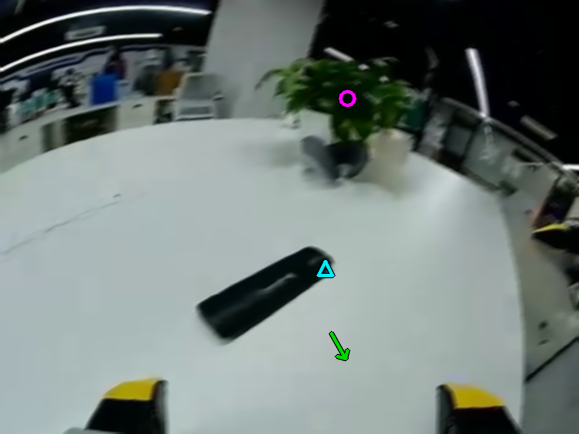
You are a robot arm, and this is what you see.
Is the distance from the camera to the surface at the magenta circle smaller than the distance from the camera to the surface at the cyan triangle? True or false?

False.

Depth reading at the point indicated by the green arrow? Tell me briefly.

Looks like 188 millimeters.

